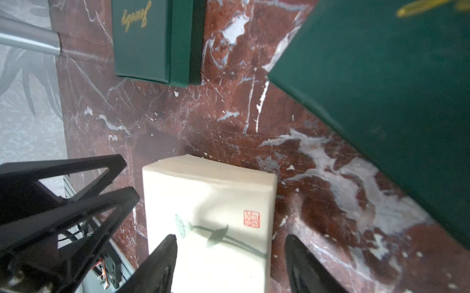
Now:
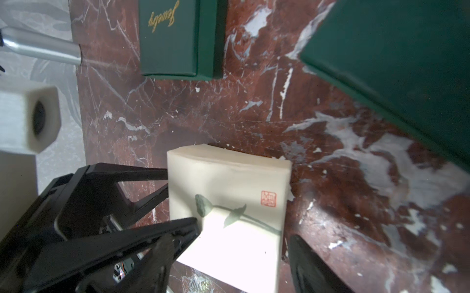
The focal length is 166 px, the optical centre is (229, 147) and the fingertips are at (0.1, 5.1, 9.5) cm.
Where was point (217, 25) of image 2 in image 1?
[193, 30]
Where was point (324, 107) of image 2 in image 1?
[298, 124]
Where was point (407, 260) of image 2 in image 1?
[371, 283]
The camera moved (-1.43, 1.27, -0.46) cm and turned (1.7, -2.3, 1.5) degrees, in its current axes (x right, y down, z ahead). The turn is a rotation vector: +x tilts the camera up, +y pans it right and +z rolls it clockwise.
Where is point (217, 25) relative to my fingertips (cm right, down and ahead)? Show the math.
Same point in image 1: (193, 30)
Lens distortion: small
Corrected for the turn = (193, 30) rotated by (-1.7, 2.3, -1.5) degrees = (198, 39)
Shift in x = 198 − 217 = -19 px
Pixels from centre = 198 − 229 = -31 px
Depth = (focal length × move right − pixels from centre × move ahead) / shift = (166 × (-1.43) − (-31) × (-0.46)) / (-19) = (-237.38 − 14.26) / (-19) = -251.64 / (-19) = 13.2 cm
Right of the camera ≈ -1.0 cm
Down from the camera ≈ -9.1 cm
From the fingertips = (right, down, depth) − fingertips = (-1.0, -9.1, 13.2) − (0.1, 5.1, 9.5) = (-1.1, -14.2, 3.7) cm
Would the fingertips close on that exact spot? no
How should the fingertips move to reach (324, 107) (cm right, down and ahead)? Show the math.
Same point in image 1: (298, 124)
Lens distortion: small
Corrected for the turn = (298, 124) rotated by (-1.7, 2.3, -1.5) degrees = (305, 127)
Shift in y = 127 − 107 = 20 px
Pixels from centre = 127 − 147 = -20 px
Depth = (focal length × move down − pixels from centre × move ahead) / shift = (166 × 1.27 − (-20) × (-0.46)) / 20 = (210.82 − 9.2) / 20 = 201.62 / 20 = 10.1 cm
Right of the camera = (x − centre x) × depth / focal length = (324 − 229) × 10.1 / 166 = 5.8 cm
Down from the camera = (y − centre y) × depth / focal length = (107 − 147) × 10.1 / 166 = -2.4 cm
From the fingertips = (right, down, depth) − fingertips = (5.8, -2.4, 10.1) − (0.1, 5.1, 9.5) = (5.7, -7.5, 0.6) cm
Would the fingertips close on that exact spot? no
